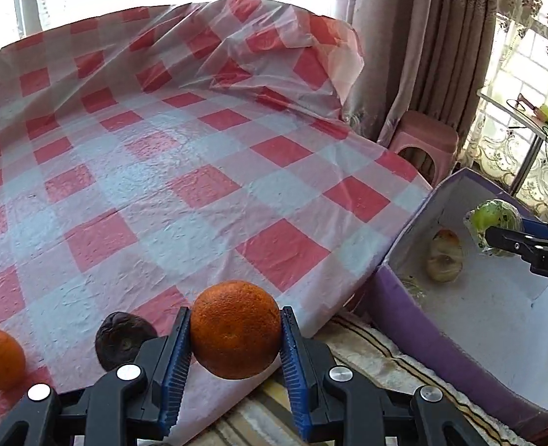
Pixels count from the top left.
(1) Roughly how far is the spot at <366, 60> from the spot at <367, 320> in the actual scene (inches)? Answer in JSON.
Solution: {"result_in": 40.0}
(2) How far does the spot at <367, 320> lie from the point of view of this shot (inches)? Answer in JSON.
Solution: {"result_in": 10.4}
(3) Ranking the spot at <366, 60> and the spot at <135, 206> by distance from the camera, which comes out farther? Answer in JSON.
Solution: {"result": "spot at <366, 60>"}
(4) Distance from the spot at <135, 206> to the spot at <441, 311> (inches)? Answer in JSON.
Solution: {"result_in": 15.1}
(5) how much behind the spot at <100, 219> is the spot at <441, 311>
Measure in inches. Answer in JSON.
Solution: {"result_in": 3.8}
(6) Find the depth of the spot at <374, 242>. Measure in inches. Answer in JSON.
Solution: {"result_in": 10.3}
